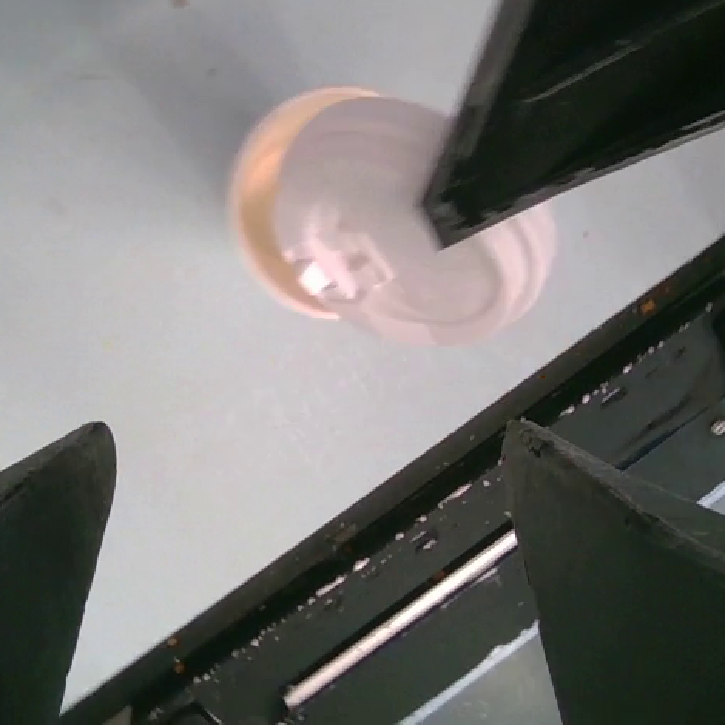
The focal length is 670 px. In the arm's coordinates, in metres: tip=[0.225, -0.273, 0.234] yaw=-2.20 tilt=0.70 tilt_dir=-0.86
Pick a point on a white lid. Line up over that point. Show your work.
White lid: at (428, 293)
Spot straight below the gripper: (234, 307)
Gap right in the image ≈ 0.046 m
Gap up in the image ≈ 0.026 m
Image right, in the arm's axes = (cos(yaw), sin(yaw)) = (cos(-2.20), sin(-2.20)) = (-0.589, -0.808)
Image up, in the arm's axes = (-sin(yaw), cos(yaw)) = (0.808, -0.589)
Move = gap right × image right + gap up × image up = 0.046 × (-0.589, -0.808) + 0.026 × (0.808, -0.589) = (-0.006, -0.052) m
New position = tip + move = (0.225, -0.273) + (-0.006, -0.052) = (0.219, -0.325) m
Length of the move = √((-0.006)² + (-0.052)²) = 0.052 m
Lined up before moving (within 0.02 m)? 0.052 ≥ 0.02, so no
